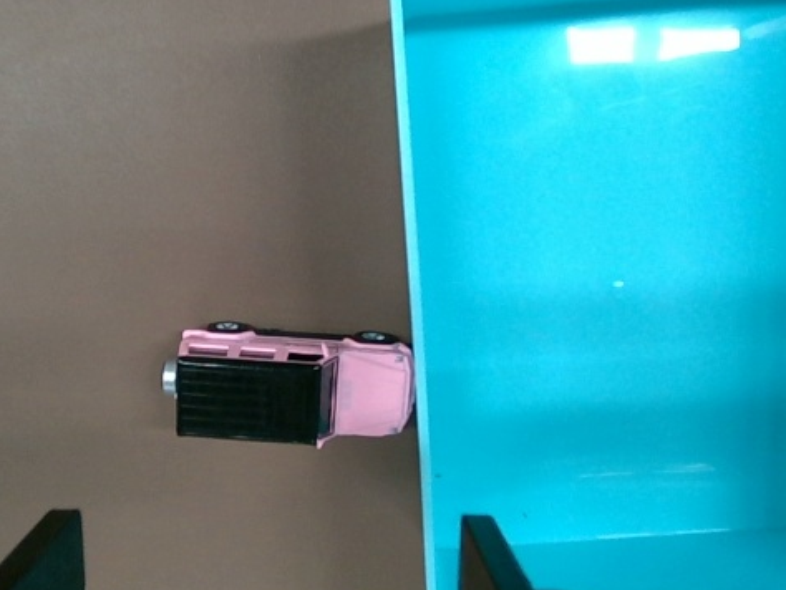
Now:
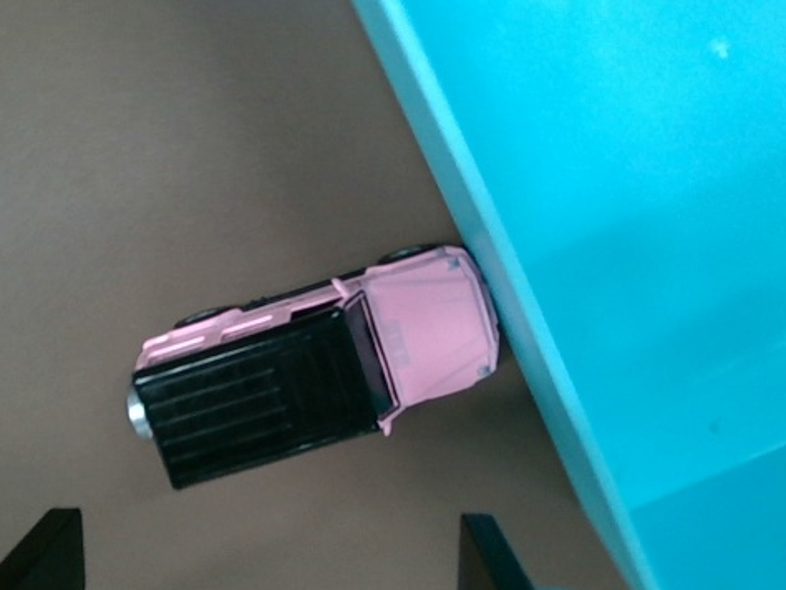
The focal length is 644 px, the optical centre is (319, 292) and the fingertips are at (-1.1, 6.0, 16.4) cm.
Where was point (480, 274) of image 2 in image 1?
[412, 370]
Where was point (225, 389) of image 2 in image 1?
[233, 387]
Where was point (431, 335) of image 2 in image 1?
[369, 398]
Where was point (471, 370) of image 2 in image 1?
[385, 427]
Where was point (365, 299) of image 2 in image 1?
[337, 362]
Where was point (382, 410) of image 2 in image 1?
[322, 432]
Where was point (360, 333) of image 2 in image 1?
[326, 383]
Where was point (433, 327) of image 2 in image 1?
[372, 393]
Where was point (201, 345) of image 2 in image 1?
[226, 353]
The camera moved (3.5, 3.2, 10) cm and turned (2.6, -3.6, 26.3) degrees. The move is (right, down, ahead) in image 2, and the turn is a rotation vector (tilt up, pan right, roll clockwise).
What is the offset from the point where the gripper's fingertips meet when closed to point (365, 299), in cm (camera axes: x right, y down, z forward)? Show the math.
In image 1: (337, 362)
Lens distortion: small
With the camera's turn undone = (337, 362) rotated by (-2.6, 3.6, -26.3) degrees = (413, 367)
Parallax in y = 367 - 299 = 68 px
Pixels from centre = 367 - 292 = 75 px
Depth = (focal length · move down - pixels from centre · move ahead) / parallax = (644 · 3.2 - 75 · 10) / 68 = (2060.8 - 750) / 68 = 1310.8 / 68 = 19.3 cm
Right of the camera = (x - centre x) · depth / focal length = (365 - 319) · 19.3 / 644 = 1.4 cm
Down from the camera = (y - centre y) · depth / focal length = (299 - 292) · 19.3 / 644 = 0.2 cm
Offset = (right, down, depth) - fingertips = (1.4, 0.2, 19.3) - (-1.1, 6.0, 16.4) = (2.5, -5.8, 2.9) cm
Between the fingers? no
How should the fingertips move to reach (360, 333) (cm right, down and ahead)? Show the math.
In image 1: (326, 383)
Lens distortion: small
With the camera's turn undone = (326, 383) rotated by (-2.6, 3.6, -26.3) degrees = (412, 391)
Parallax in y = 391 - 333 = 58 px
Pixels from centre = 391 - 292 = 99 px
Depth = (focal length · move down - pixels from centre · move ahead) / parallax = (644 · 3.2 - 99 · 10) / 58 = (2060.8 - 990) / 58 = 1070.8 / 58 = 18.5 cm
Right of the camera = (x - centre x) · depth / focal length = (360 - 319) · 18.5 / 644 = 1.2 cm
Down from the camera = (y - centre y) · depth / focal length = (333 - 292) · 18.5 / 644 = 1.2 cm
Offset = (right, down, depth) - fingertips = (1.2, 1.2, 18.5) - (-1.1, 6.0, 16.4) = (2.3, -4.8, 2.1) cm
Between the fingers? no
